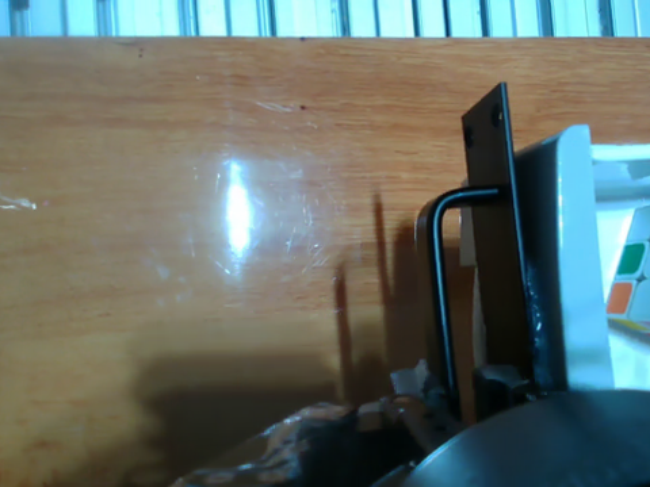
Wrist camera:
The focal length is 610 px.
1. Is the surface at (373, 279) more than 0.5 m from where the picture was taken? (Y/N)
N
